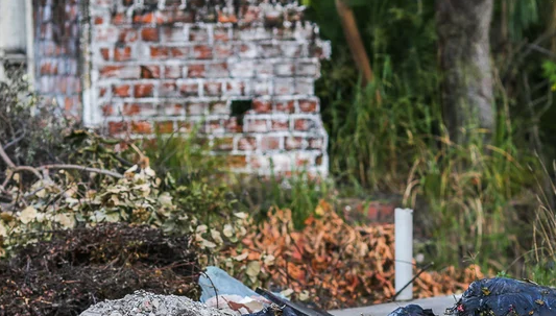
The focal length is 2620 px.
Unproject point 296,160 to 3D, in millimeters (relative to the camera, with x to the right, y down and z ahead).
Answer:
(163, 18, 22800)

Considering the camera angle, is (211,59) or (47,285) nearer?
(47,285)

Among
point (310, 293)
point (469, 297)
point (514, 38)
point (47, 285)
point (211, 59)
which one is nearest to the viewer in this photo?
point (469, 297)

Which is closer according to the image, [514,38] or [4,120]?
[4,120]

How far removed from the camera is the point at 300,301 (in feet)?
53.7

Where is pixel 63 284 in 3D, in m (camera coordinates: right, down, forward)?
(-1.17, 0.69, 14.25)

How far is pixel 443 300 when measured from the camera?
1614 cm

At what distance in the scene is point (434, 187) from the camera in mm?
22339

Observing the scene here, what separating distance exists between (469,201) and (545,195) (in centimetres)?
133

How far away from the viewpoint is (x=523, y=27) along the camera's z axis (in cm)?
2791

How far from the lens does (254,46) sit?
891 inches

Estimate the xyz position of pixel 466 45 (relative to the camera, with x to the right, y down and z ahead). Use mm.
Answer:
(1716, -1024, 23791)

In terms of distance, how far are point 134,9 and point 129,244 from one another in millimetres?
7418

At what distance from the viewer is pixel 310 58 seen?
22766 mm

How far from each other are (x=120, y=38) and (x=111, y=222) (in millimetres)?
6585

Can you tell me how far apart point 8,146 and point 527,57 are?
38.4 feet

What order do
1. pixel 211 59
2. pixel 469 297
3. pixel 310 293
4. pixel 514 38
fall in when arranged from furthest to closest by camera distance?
pixel 514 38 → pixel 211 59 → pixel 310 293 → pixel 469 297

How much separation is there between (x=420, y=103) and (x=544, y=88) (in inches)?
244

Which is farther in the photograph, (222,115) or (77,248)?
(222,115)

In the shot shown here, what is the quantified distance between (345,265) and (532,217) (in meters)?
3.37

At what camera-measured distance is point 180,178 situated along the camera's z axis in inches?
779

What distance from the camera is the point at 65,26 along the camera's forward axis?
22.9 metres

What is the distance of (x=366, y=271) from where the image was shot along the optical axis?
62.1 ft
